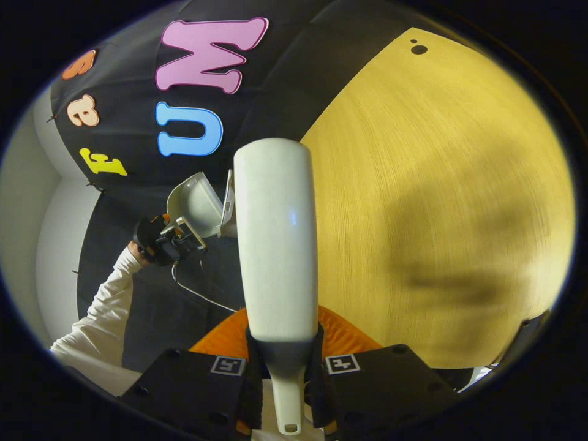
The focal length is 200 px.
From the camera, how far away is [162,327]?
80.7 cm

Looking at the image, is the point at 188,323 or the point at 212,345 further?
the point at 188,323

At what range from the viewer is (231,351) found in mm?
72

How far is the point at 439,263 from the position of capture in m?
0.20

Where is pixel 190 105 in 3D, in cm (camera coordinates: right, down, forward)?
(-33.9, -44.8, 48.6)

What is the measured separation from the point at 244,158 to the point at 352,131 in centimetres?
42.1

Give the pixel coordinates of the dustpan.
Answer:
(194,204)

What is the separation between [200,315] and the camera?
92.3 centimetres

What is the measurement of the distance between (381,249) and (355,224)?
0.09 metres

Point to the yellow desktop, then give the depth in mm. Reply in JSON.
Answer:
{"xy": [435, 201], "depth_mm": 221}

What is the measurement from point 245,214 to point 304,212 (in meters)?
0.03

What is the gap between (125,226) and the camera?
844mm

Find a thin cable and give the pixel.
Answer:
(207, 299)

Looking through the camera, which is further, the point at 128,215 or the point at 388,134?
the point at 128,215

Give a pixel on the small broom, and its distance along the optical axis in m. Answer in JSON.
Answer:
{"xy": [277, 239], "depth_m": 0.081}

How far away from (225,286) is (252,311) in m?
0.98

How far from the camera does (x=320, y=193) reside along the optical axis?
1.713ft

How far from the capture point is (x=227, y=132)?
2.106ft

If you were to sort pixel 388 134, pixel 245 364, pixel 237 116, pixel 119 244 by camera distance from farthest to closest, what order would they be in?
pixel 119 244, pixel 237 116, pixel 388 134, pixel 245 364

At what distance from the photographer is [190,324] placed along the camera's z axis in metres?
0.89

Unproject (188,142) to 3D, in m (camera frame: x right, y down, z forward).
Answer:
(-0.428, -0.375, 0.671)
